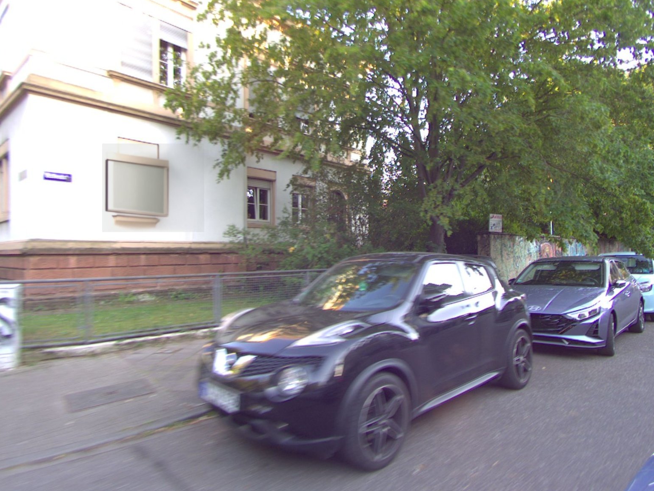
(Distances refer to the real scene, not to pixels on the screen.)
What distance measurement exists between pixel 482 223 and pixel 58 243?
13.1m

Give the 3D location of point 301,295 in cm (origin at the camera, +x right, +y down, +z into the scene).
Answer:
(-28, 51, 453)

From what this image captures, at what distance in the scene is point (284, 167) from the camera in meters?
15.7

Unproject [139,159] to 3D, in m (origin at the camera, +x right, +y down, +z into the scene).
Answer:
(-5.01, -2.23, 11.31)

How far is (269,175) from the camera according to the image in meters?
15.2

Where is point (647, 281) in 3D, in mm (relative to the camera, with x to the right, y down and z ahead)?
(7192, 772, 9461)

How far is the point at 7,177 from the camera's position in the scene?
11153 millimetres

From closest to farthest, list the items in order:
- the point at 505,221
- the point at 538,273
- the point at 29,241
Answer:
the point at 538,273 < the point at 29,241 < the point at 505,221

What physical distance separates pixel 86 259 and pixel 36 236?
1.11 meters

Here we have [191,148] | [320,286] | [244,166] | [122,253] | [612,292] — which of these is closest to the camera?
[320,286]

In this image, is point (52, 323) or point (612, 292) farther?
point (52, 323)

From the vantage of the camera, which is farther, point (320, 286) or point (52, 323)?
point (52, 323)

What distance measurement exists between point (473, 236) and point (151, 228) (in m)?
11.0

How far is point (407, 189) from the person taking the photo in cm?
1307

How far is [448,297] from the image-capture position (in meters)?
4.55

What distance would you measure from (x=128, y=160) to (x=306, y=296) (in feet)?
28.9

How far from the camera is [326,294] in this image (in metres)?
4.14

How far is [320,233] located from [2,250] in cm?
838

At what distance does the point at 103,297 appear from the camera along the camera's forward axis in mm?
10219

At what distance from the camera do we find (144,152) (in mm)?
11207

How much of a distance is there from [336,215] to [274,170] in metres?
2.89

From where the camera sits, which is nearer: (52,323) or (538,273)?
(52,323)

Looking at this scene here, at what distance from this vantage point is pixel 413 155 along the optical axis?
1124 cm
